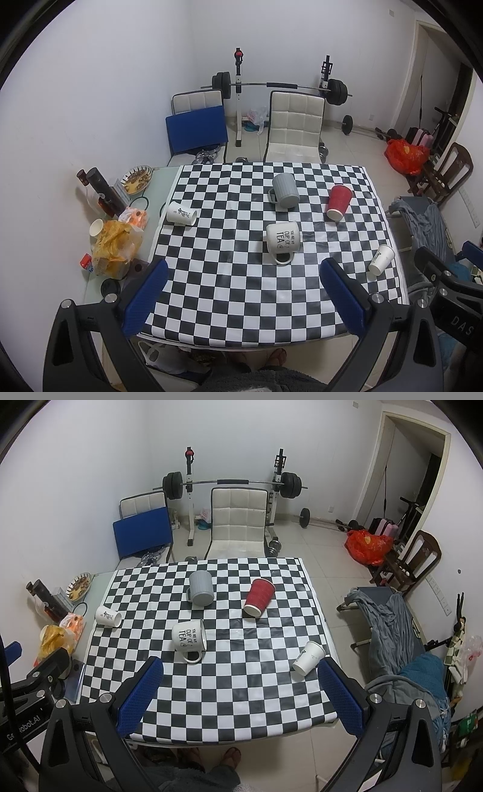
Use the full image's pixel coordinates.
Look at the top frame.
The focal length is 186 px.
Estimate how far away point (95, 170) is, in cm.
45.7
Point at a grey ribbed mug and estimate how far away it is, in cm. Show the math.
Pixel: (285, 190)
Endpoints: (277, 174), (287, 209)
Apparent span = √((287 - 277)² + (209 - 174)²) = 36 px
Actual span ≈ 13.0 cm
Depth = focal length × actual span / apparent span = 186 × 13.0 / 36 = 67.2 cm
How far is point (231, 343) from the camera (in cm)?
39.8
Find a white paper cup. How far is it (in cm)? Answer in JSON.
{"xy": [381, 259], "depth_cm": 45.5}
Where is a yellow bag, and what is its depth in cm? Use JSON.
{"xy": [116, 244], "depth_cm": 41.7}
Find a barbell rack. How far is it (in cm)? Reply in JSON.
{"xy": [271, 85], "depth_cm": 168.7}
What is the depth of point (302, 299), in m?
0.466
